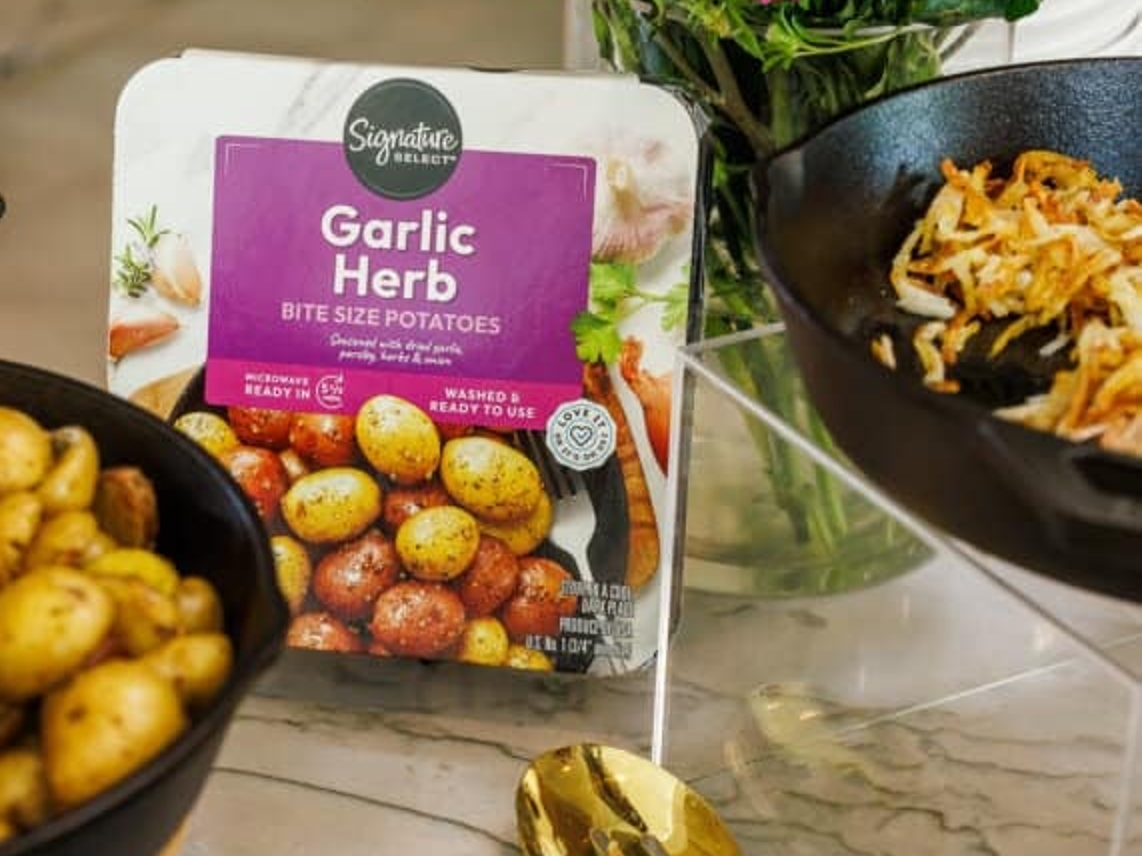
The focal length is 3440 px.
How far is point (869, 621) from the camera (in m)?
1.086
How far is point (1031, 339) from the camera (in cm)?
100.1
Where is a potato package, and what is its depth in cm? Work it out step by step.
Pixel: (423, 341)
Opposite edges: (201, 53), (649, 655)
Apparent size = √((649 - 201)² + (655 - 53)²) = 750 px
True size ≈ 23.6 cm
Depth = focal length · true size / apparent size = 3440 · 23.6 / 750 = 108.2 cm
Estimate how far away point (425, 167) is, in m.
1.070
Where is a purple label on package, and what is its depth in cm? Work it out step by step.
Pixel: (397, 281)
Opposite edges: (213, 273), (585, 295)
Apparent size = √((585 - 213)² + (295 - 273)²) = 373 px
True size ≈ 11.7 cm
Depth = focal length · true size / apparent size = 3440 · 11.7 / 373 = 107.9 cm
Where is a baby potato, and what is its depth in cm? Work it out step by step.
Pixel: (107, 727)
Opposite edges: (47, 779), (163, 677)
Apparent size = √((163 - 47)² + (779 - 677)²) = 154 px
True size ≈ 3.8 cm
Depth = focal length · true size / apparent size = 3440 · 3.8 / 154 = 84.9 cm
